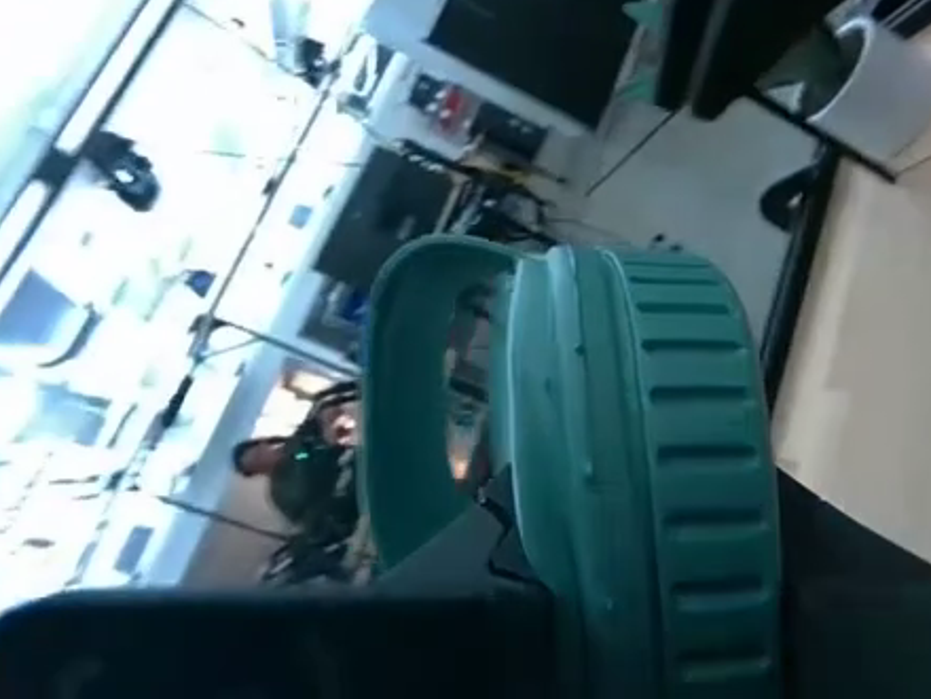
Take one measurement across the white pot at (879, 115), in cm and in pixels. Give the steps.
Real size ≈ 8.6 cm
Edges: (847, 140), (904, 41)
Apparent size = √((904 − 847)² + (140 − 41)²) = 114 px
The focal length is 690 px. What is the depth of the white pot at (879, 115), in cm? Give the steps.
Depth = focal length × real size / apparent size = 690 × 8.6 / 114 = 52.1 cm
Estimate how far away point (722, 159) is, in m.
3.147
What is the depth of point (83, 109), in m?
2.401
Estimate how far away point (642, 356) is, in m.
0.071
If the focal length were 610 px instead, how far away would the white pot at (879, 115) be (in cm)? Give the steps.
Depth = focal length × real size / apparent size = 610 × 8.6 / 114 = 46.0 cm
